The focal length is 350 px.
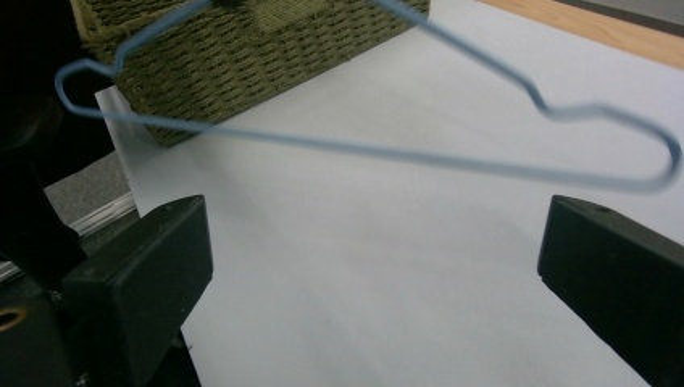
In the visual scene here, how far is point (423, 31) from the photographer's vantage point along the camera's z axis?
0.454 m

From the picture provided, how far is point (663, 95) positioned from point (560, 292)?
1.181ft

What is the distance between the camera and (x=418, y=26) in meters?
0.460

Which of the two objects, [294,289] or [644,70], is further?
[644,70]

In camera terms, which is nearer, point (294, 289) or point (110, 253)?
point (110, 253)

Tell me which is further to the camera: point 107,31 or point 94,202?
point 94,202

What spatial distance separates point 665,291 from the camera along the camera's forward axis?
64mm

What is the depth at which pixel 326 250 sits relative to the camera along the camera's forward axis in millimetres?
276

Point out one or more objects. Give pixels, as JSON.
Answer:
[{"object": "hanger", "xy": [387, 153]}]

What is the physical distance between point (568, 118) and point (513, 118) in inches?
1.88

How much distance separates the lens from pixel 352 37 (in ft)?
1.382

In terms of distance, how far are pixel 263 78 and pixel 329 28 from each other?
0.312ft

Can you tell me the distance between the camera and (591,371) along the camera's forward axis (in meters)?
0.201

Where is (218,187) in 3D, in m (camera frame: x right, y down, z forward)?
(-0.117, -0.005, 0.333)

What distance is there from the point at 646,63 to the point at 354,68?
305 millimetres

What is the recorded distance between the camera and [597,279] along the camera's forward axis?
78mm

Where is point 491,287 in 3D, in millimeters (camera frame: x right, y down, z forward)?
(103, 65, 240)

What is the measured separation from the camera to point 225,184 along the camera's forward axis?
0.334 metres
